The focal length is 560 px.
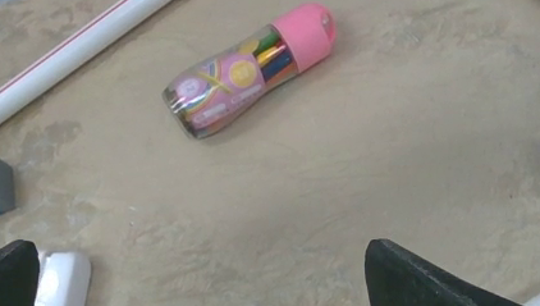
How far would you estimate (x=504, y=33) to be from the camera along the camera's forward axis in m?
0.401

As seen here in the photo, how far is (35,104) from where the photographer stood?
1.584 ft

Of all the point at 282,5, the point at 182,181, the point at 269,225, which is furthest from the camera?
the point at 282,5

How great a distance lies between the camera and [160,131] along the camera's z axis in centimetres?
43.6

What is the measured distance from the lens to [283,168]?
39.5 centimetres

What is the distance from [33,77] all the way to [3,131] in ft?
0.191

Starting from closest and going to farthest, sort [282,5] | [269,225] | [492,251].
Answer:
[492,251] < [269,225] < [282,5]

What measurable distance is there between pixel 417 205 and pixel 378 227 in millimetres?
28

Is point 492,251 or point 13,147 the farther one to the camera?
point 13,147

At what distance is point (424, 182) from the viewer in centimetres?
36.7

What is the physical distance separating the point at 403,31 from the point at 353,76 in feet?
0.161

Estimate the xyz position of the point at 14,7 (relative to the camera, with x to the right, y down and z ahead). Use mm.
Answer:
(-261, -149, 553)

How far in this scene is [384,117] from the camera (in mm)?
395

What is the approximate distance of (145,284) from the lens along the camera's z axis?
14.96 inches

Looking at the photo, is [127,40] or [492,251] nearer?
[492,251]

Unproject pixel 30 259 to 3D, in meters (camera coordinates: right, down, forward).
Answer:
(-0.062, 0.027, 0.136)

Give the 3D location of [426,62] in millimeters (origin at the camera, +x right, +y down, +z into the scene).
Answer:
(107, -62, 405)

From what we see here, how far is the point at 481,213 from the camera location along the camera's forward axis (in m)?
0.349

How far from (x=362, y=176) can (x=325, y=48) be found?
0.095m

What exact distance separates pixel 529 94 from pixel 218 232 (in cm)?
22.0

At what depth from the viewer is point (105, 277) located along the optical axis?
0.390 m

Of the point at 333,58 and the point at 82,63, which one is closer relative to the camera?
the point at 333,58

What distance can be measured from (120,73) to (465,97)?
0.272m
